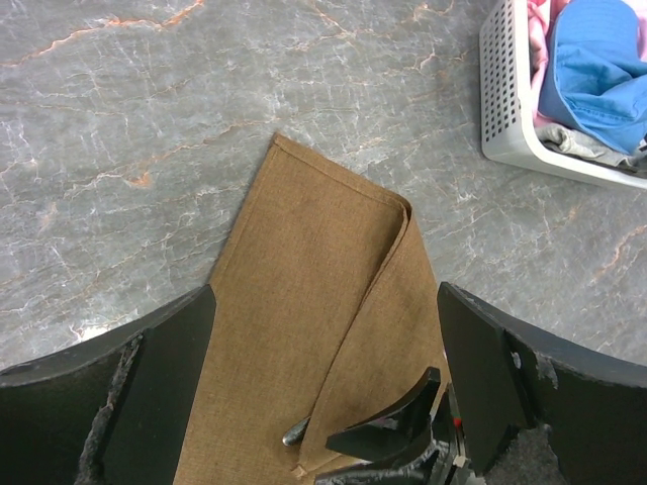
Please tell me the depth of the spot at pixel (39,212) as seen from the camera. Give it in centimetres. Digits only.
31.8
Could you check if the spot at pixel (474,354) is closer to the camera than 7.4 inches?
Yes
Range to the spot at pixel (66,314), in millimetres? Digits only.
317
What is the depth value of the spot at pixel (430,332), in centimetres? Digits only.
45.4
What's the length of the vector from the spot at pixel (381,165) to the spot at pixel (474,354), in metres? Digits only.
0.365
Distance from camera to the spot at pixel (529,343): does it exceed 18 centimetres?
No
